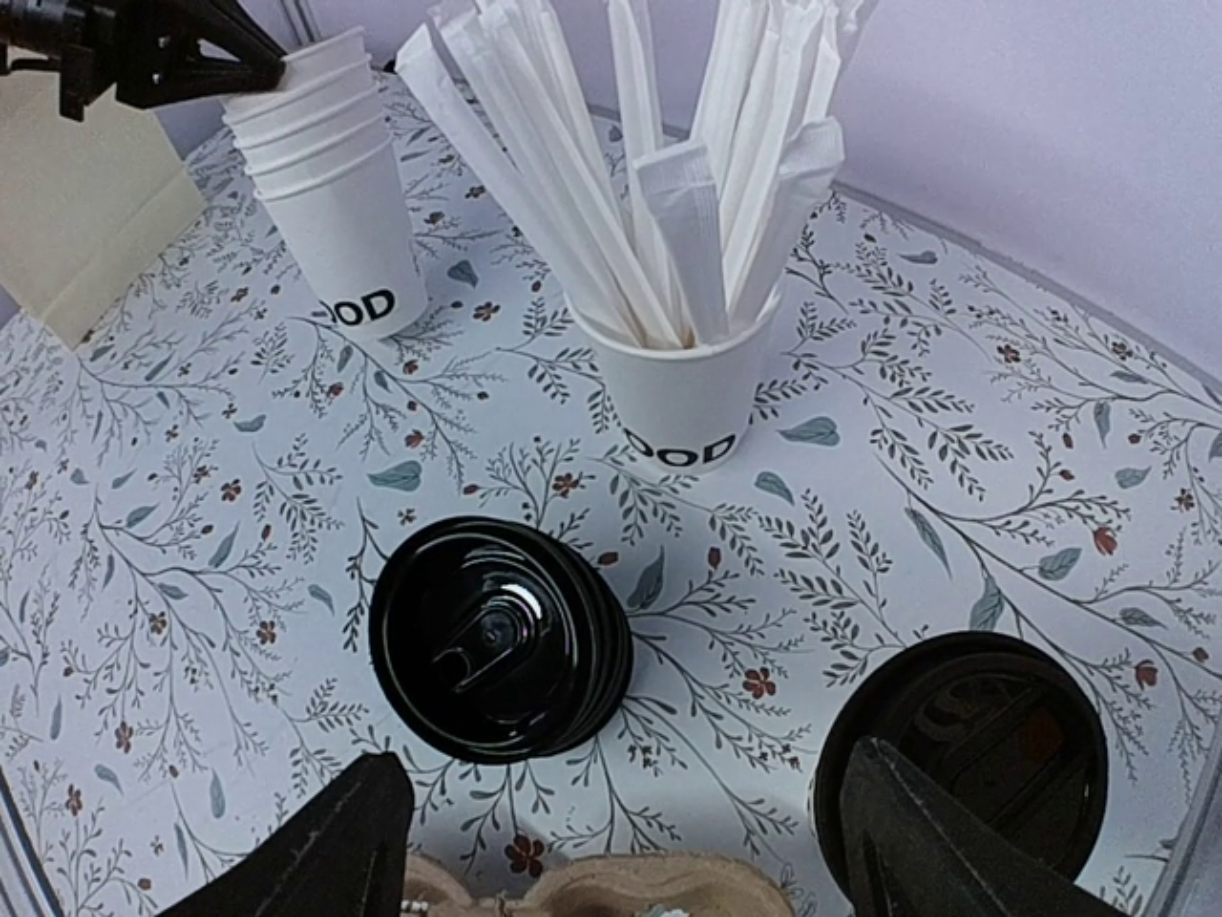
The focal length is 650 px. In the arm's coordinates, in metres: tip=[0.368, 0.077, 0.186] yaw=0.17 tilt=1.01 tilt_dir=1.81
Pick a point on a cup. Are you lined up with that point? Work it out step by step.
Cup: pixel (346, 224)
Spot straight below the gripper: (667, 807)
Error right in the picture ≈ -0.155 m
Error up in the picture ≈ 0.277 m
Picture right, in the arm's axes = (cos(yaw), sin(yaw)) = (cos(0.17), sin(0.17)) = (0.986, 0.169)
Picture up, in the arm's axes = (-sin(yaw), cos(yaw)) = (-0.169, 0.986)
Move = error right * picture right + error up * picture up = -0.155 * (0.986, 0.169) + 0.277 * (-0.169, 0.986) = (-0.200, 0.247) m
Target = tip + move = (0.368, 0.077) + (-0.200, 0.247) = (0.168, 0.324) m
Distance to move = sqrt((-0.200)^2 + 0.247^2) = 0.318 m
Lined up (within 0.02 m)? 0.318 >= 0.02, so no
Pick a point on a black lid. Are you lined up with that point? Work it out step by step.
Black lid: pixel (499, 631)
Spot straight below the gripper: (667, 807)
Error right in the picture ≈ -0.056 m
Error up in the picture ≈ 0.063 m
Picture right, in the arm's axes = (cos(yaw), sin(yaw)) = (cos(0.17), sin(0.17)) = (0.986, 0.169)
Picture up, in the arm's axes = (-sin(yaw), cos(yaw)) = (-0.169, 0.986)
Move = error right * picture right + error up * picture up = -0.056 * (0.986, 0.169) + 0.063 * (-0.169, 0.986) = (-0.066, 0.053) m
Target = tip + move = (0.368, 0.077) + (-0.066, 0.053) = (0.302, 0.130) m
Distance to move = sqrt((-0.066)^2 + 0.053^2) = 0.085 m
Lined up (within 0.02 m)? 0.085 >= 0.02, so no
